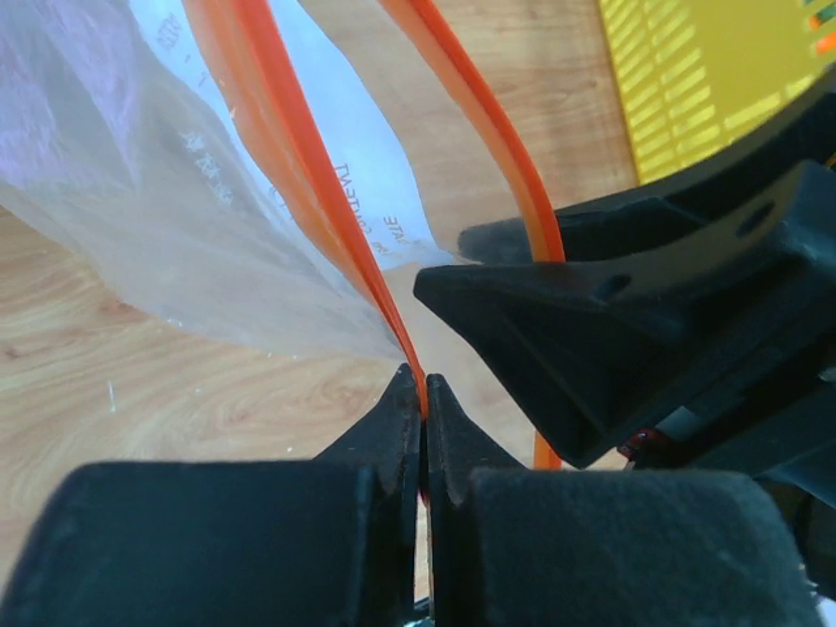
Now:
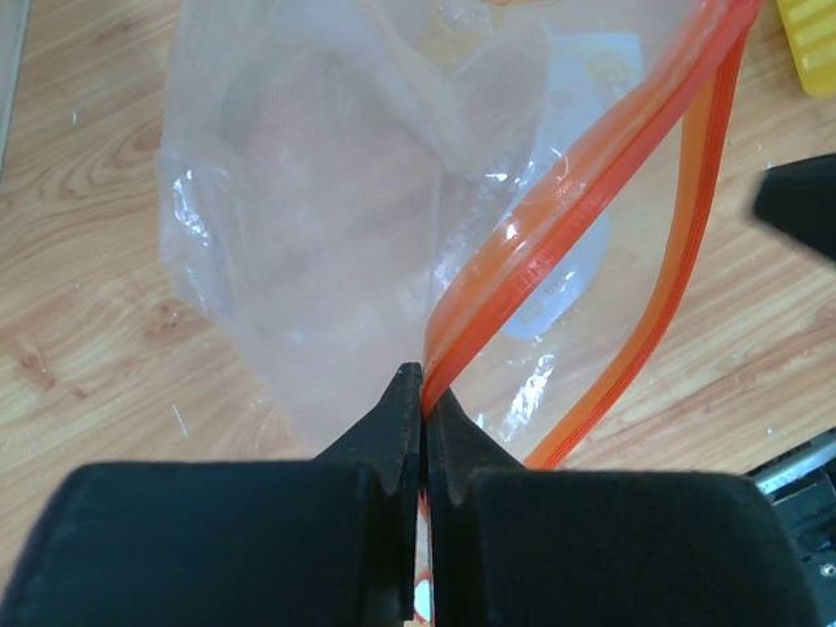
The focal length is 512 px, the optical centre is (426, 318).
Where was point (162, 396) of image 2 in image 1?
[100, 370]
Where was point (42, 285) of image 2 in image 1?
[6, 244]
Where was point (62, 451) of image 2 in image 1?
out of view
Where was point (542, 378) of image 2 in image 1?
hidden
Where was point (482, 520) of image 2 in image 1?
on the gripper
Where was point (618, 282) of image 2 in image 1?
hidden
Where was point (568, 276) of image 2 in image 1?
hidden
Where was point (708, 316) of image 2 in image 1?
hidden
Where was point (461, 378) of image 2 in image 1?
hidden
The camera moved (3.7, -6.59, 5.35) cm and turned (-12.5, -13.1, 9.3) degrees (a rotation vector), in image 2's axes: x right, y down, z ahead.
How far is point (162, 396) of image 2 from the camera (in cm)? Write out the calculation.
Match in image 1: (100, 370)
Lens distortion: small
With the camera's turn undone = (100, 370) rotated by (12.5, 13.1, -9.3) degrees = (250, 296)
Parallax in y = 296 − 396 = -100 px
Pixels from centre = 296 − 318 = -22 px
Depth = (focal length × move down − pixels from centre × move ahead) ÷ parallax = (512 × (-6.59) − (-22) × 5.35) ÷ (-100) = (-3374.08 − (-117.7)) ÷ (-100) = -3256.38 ÷ (-100) = 32.6 cm
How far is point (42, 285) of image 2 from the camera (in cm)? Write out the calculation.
Match in image 1: (6, 244)
Lens distortion: small
With the camera's turn undone = (6, 244) rotated by (12.5, 13.1, -9.3) degrees = (148, 199)
Parallax in x = 148 − 42 = 106 px
Pixels from centre = 148 − 426 = -278 px
Depth = (focal length × move right − pixels from centre × move ahead) ÷ parallax = (512 × 3.7 − (-278) × 5.35) ÷ 106 = (1894.4 − (-1487.3)) ÷ 106 = 3381.7 ÷ 106 = 31.9 cm
